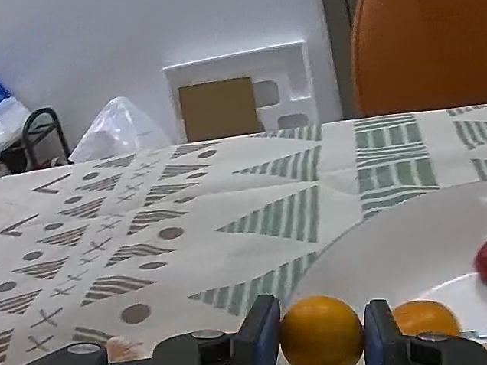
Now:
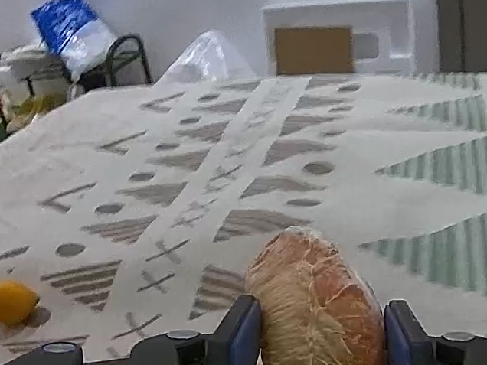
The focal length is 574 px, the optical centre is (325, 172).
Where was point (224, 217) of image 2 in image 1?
[91, 284]
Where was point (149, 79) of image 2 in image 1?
[65, 150]
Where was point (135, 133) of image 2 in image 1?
[29, 216]
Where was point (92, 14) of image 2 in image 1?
[5, 92]
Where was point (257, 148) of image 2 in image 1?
[124, 220]
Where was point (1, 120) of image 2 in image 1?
out of view
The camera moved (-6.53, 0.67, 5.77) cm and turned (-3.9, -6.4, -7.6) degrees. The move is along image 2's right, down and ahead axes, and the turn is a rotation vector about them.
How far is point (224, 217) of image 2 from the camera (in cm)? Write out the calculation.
In image 1: (91, 284)
Lens distortion: too large to triangulate
Depth by eye ≈ 31.1 cm
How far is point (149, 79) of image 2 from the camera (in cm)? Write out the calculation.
In image 1: (65, 150)
Lens distortion: too large to triangulate
Depth by eye ≈ 195.3 cm
